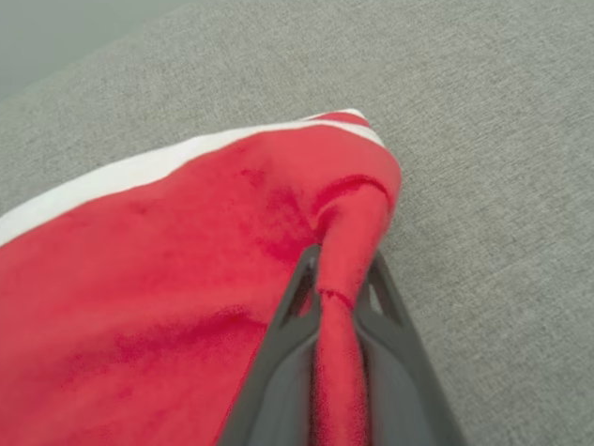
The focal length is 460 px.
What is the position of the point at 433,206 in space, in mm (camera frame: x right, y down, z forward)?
(49, -6, 166)

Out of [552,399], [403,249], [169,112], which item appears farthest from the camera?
[169,112]

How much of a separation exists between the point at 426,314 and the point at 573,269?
4.9 centimetres

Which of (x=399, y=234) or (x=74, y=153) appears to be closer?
(x=399, y=234)

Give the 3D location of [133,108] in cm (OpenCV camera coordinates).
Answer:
(-8.1, -5.7, 23.4)

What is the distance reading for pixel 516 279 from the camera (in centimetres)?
14.6

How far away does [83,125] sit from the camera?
0.236 meters

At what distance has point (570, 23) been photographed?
0.650 feet

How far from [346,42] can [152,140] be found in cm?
10.2

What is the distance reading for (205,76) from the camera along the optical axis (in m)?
0.233

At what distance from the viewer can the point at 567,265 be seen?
5.68 inches

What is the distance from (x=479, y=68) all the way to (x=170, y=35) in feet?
0.557

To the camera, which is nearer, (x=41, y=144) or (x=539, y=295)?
(x=539, y=295)

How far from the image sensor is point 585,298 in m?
0.138

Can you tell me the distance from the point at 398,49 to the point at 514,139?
72 millimetres

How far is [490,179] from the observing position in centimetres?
16.6

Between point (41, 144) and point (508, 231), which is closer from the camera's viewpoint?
point (508, 231)

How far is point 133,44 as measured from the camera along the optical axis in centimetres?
26.6

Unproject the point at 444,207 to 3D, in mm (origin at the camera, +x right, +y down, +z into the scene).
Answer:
(53, -6, 164)

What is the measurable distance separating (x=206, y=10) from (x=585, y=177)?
0.218 metres

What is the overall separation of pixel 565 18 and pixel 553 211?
0.106 m

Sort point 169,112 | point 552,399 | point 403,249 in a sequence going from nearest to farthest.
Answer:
point 552,399, point 403,249, point 169,112

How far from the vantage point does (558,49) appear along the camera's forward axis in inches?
7.48
